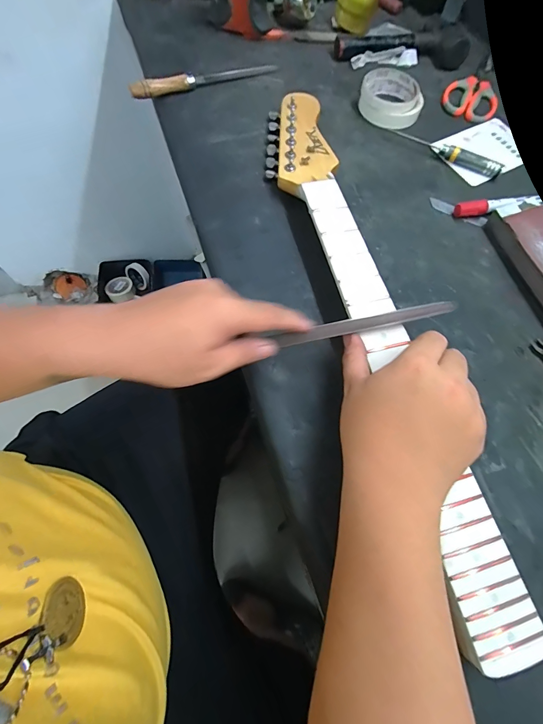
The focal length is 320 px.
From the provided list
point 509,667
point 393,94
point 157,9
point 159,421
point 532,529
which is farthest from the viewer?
point 157,9

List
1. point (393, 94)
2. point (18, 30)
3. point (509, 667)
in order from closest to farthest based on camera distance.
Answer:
1. point (509, 667)
2. point (393, 94)
3. point (18, 30)

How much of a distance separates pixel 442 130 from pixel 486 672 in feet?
2.071

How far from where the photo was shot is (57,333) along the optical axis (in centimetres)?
23.3

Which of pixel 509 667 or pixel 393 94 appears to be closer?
pixel 509 667

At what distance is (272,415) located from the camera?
1.016 ft

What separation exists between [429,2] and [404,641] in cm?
95.2

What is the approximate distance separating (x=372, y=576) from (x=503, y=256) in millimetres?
394

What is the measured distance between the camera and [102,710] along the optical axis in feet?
0.724

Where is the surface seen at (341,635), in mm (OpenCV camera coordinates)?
(45, 177, 206)

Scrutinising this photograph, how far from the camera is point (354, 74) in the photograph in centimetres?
52.9

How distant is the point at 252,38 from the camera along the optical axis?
0.535 meters

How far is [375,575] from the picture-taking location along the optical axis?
0.681 ft

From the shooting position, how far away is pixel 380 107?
0.467 m

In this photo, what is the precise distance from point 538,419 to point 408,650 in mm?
259

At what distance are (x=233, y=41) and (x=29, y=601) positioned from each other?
765 millimetres

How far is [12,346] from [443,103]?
0.664 metres

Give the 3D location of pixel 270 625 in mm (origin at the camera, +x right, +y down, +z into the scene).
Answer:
(-2, 575, 695)

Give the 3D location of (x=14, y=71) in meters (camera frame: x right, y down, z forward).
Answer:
(-0.606, -0.683, 0.750)

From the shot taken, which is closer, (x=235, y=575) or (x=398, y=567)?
(x=398, y=567)

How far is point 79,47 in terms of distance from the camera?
752 mm

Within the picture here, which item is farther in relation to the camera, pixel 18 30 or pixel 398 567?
pixel 18 30

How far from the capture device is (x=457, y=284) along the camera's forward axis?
0.375m
